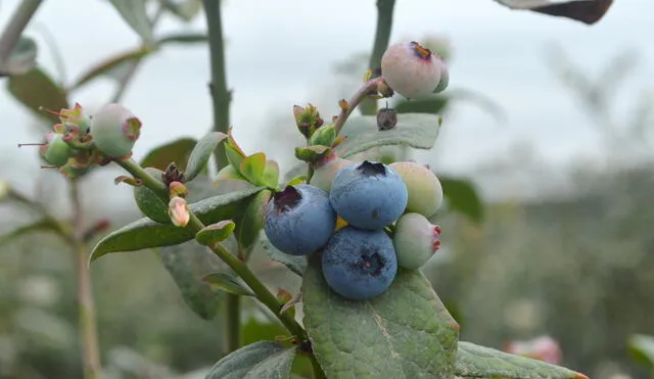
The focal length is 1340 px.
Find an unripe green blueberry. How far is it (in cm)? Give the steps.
Position in the image: (411, 69)
Edge pixels: (384, 53), (437, 85)
Apparent size = sqrt((437 - 384)^2 + (85 - 53)^2) = 62 px
Actual size: about 1.3 cm
Depth = focal length * actual size / apparent size = 1340 * 1.3 / 62 = 28.1 cm
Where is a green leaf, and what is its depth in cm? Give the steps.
Position in the image: (172, 232)
Edge pixels: (90, 258), (262, 189)
Apparent size = sqrt((262 - 90)^2 + (258 - 189)^2) = 185 px
Actual size: about 4.0 cm
Depth = focal length * actual size / apparent size = 1340 * 4.0 / 185 = 29.0 cm
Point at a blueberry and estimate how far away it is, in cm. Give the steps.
Position in the image: (369, 195)
Edge pixels: (331, 190), (407, 200)
Apparent size = sqrt((407 - 331)^2 + (200 - 190)^2) = 77 px
Actual size: about 1.5 cm
Depth = focal length * actual size / apparent size = 1340 * 1.5 / 77 = 26.1 cm
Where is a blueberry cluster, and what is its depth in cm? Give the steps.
Position in the image: (360, 224)
Edge pixels: (266, 234), (437, 209)
Apparent size = sqrt((437 - 266)^2 + (234 - 209)^2) = 173 px
Actual size: about 3.5 cm
Depth = focal length * actual size / apparent size = 1340 * 3.5 / 173 = 27.1 cm
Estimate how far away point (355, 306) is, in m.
0.274
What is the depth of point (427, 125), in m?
0.311
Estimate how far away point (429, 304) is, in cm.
27.2
